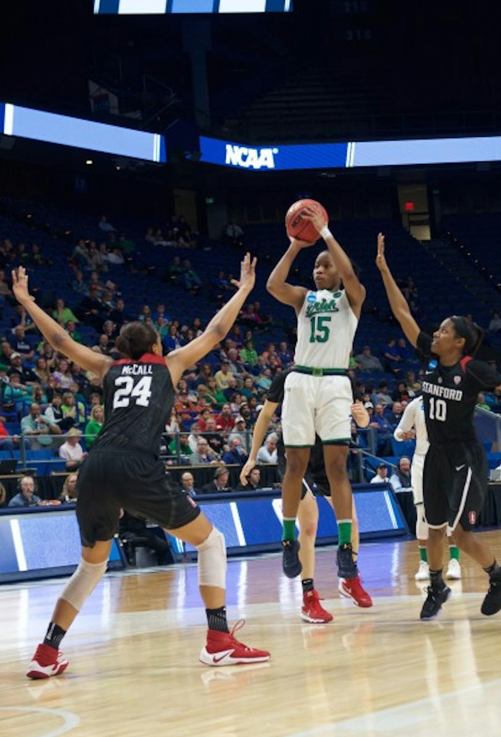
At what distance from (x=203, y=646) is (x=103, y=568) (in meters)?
1.00

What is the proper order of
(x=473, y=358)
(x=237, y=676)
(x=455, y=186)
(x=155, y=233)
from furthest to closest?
1. (x=455, y=186)
2. (x=155, y=233)
3. (x=473, y=358)
4. (x=237, y=676)

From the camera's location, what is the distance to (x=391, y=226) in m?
38.7

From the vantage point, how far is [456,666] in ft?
19.6

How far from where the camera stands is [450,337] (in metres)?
8.09

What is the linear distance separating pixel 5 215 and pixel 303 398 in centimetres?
2206

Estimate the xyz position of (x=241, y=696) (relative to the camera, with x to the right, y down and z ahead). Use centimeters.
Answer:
(-4, 141, 560)

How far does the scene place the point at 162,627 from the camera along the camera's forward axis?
8633 millimetres

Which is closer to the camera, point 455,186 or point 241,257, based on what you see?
point 241,257

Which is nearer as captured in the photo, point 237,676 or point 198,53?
point 237,676

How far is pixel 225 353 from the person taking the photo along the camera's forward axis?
25.6 m

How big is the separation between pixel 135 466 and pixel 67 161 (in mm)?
25887

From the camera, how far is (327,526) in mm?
18530

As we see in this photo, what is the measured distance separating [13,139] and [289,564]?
20.7m

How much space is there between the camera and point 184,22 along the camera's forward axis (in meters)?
33.6

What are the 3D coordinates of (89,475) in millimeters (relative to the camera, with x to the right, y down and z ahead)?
(-796, 527, 6413)

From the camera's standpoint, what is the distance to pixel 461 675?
5718mm

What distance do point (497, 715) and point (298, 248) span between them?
4.46m

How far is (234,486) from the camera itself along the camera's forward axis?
723 inches

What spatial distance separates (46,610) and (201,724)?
5783mm

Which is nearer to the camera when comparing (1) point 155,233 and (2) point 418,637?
(2) point 418,637

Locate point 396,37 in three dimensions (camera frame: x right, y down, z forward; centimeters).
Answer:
(442, -1003, 3920)

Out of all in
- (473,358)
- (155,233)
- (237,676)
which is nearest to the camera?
(237,676)
